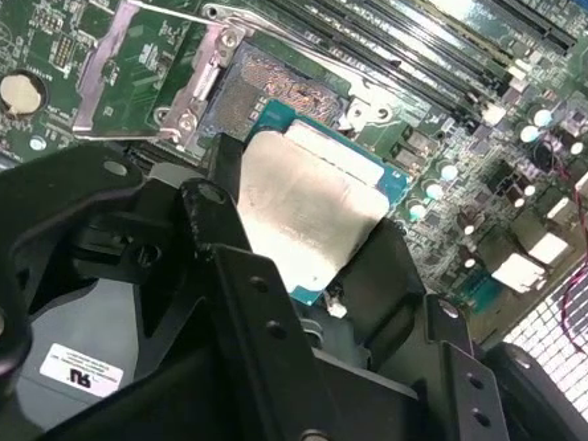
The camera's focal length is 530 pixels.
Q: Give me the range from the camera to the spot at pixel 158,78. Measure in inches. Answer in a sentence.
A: It's 10.0 inches away.
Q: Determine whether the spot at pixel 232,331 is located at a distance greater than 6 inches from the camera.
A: nope
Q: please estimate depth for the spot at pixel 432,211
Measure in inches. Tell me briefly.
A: Roughly 11.5 inches.
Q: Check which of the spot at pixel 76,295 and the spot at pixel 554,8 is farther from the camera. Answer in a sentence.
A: I think the spot at pixel 554,8.
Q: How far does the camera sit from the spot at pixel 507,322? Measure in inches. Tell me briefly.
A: Approximately 11.4 inches.
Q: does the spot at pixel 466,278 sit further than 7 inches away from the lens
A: yep
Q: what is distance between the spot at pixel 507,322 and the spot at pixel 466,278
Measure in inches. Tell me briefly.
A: Looks like 1.4 inches.
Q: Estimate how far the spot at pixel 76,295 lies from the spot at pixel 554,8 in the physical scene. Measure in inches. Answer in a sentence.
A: I'd say 9.4 inches.
